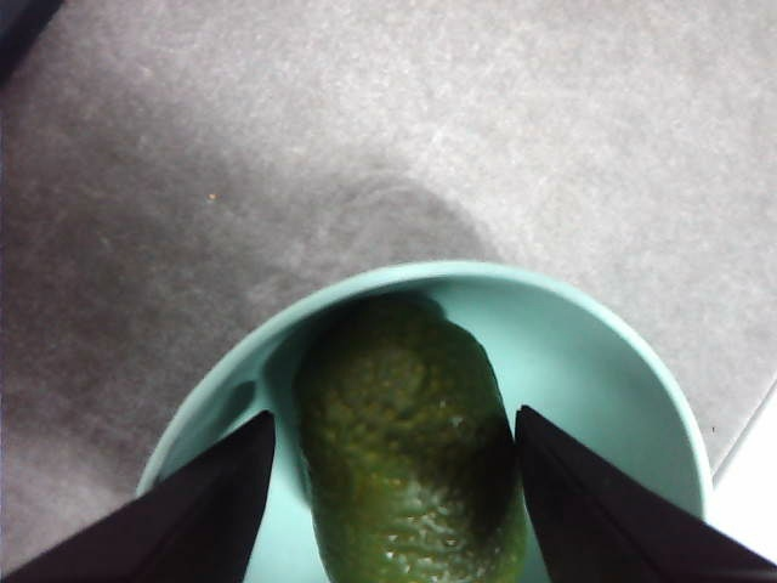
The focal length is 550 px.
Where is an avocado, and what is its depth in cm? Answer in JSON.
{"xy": [407, 448], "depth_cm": 10.2}
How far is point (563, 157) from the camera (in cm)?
17.0
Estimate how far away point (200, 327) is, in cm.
15.2
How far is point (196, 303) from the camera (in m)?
0.151
